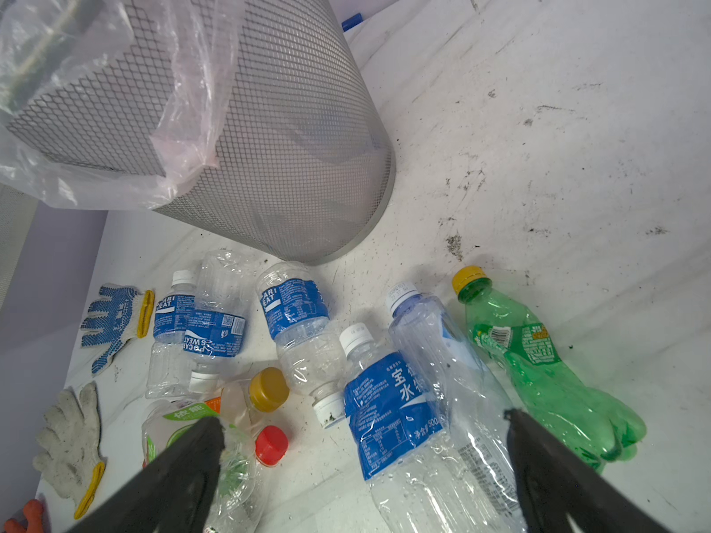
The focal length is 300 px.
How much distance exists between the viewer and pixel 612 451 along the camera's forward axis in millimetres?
163

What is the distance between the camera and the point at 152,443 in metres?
0.285

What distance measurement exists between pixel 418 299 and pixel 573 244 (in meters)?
0.141

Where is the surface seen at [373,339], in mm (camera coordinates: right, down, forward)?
(17, 66, 295)

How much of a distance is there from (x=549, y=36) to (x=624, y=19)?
0.063m

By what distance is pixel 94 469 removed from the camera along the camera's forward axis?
466mm

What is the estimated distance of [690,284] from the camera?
0.217 metres

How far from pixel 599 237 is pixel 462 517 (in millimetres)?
244

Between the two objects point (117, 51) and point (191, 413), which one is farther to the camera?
point (191, 413)

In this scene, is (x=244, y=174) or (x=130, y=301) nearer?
(x=244, y=174)

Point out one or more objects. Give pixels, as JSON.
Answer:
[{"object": "green bottle", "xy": [539, 369]}]

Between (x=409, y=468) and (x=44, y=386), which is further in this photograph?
(x=44, y=386)

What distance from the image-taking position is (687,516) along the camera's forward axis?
7.51 inches

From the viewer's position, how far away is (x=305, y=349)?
298 millimetres

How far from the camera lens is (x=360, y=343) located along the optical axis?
0.286 metres

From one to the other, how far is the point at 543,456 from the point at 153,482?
0.093 meters

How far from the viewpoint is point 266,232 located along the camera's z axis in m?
0.278

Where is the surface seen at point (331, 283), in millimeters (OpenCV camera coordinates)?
(-29, 19, 366)
